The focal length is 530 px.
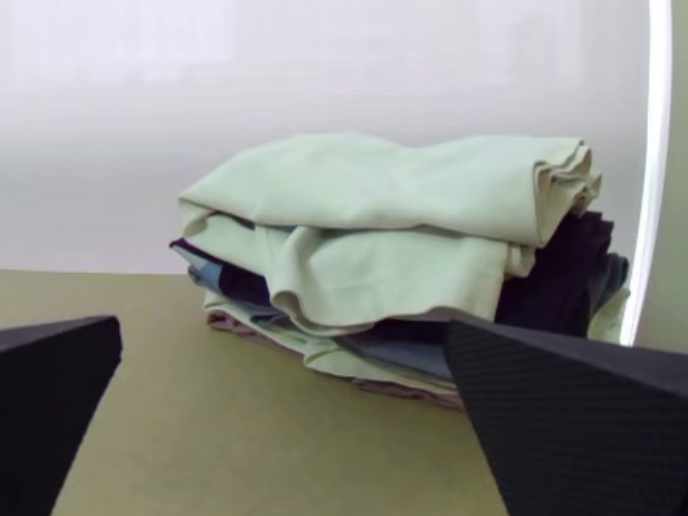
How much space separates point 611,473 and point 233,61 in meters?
0.58

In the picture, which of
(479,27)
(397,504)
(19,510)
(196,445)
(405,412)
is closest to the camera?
(19,510)

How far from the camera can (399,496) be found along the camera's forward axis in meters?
0.26

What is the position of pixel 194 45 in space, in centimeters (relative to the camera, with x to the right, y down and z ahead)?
(-16.5, -23.6, 54.5)

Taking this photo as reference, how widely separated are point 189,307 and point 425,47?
388 mm

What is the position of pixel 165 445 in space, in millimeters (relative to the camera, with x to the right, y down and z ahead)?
(-104, 115, 294)

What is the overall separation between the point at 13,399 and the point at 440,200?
0.25 metres

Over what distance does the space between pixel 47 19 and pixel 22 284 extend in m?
0.31

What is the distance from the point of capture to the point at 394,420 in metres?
0.33

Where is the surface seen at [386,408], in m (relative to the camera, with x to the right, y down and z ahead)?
(0.029, 0.100, 0.344)

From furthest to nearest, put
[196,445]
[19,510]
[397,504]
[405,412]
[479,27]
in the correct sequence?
[479,27] > [405,412] > [196,445] > [397,504] > [19,510]

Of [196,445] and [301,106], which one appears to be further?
[301,106]

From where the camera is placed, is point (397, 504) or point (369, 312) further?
point (369, 312)

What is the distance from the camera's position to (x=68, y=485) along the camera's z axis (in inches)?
9.69

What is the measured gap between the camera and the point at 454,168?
0.33 meters

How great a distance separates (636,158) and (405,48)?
1.213 feet

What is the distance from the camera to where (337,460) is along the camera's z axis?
292mm

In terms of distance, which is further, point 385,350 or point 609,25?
point 609,25

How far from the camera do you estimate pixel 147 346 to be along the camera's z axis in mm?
404

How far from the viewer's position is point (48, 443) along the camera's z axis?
0.241ft

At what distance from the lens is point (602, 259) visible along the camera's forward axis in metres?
0.31

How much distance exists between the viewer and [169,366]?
380 mm

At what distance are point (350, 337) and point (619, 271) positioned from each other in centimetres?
18.6
